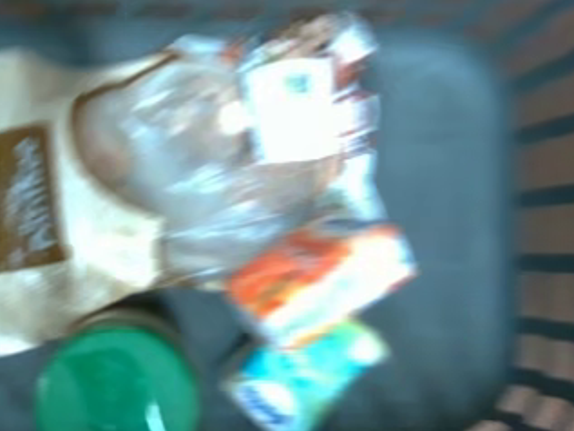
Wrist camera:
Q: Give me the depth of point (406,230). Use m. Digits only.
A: 0.347
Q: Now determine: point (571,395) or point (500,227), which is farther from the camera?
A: point (500,227)
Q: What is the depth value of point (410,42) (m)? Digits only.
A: 0.343
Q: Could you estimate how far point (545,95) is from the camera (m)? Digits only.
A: 0.323
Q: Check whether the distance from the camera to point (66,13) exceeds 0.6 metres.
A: no
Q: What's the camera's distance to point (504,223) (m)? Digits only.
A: 0.352
